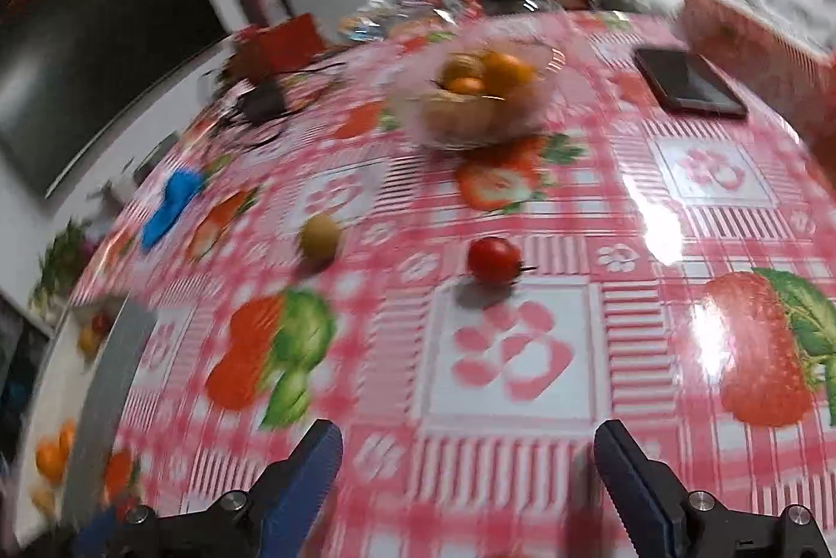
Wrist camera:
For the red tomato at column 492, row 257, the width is 23 mm.
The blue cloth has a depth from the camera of 321 mm.
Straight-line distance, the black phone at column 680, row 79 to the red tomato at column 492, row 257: 270 mm.
